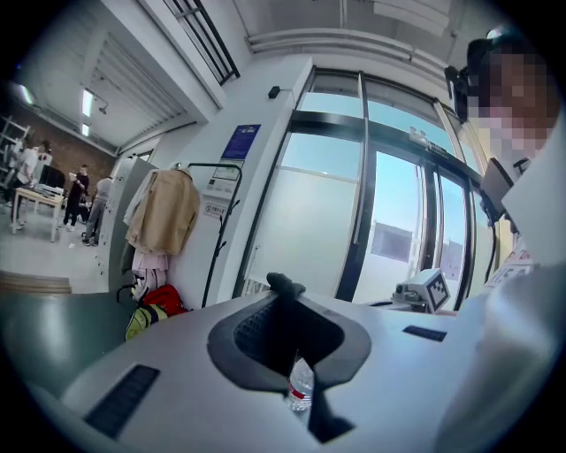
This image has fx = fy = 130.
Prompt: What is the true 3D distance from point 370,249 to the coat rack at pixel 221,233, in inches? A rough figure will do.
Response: Somewhere around 49in.

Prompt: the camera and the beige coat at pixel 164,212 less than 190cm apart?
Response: Yes.

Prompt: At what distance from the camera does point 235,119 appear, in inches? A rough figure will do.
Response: Roughly 51in from the viewpoint.

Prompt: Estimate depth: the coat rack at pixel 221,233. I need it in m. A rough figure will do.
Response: Close to 0.83m.

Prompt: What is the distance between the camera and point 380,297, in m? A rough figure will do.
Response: I'd say 1.00m.

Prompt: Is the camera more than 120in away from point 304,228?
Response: No.

